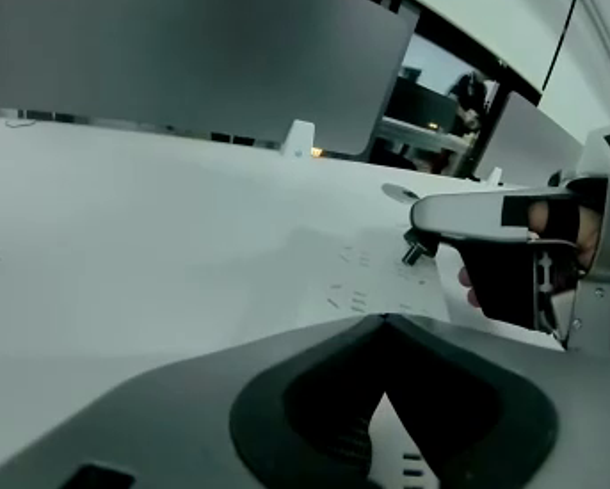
(1) Does the grey partition at <169, 36> lie farther from the camera than pixel <489, 112>? (yes/no)
Solution: no
(2) Looking at this photo, what's the depth of pixel <450, 6>? Use meters.
Solution: around 0.50 m
(3) What's nearer the camera in this picture, pixel <272, 249> or pixel <299, 201>?
Solution: pixel <272, 249>
(4) How far away does pixel <207, 164> sit from the point where this was shot? Use meters.
Solution: around 0.32 m
(5) Of pixel <251, 176> and pixel <521, 235>, which sits deeper in the scene?
Solution: pixel <251, 176>
(6) I want to know how far the grey partition at <169, 36> is from pixel <272, 249>. Use meters.
Solution: around 0.28 m
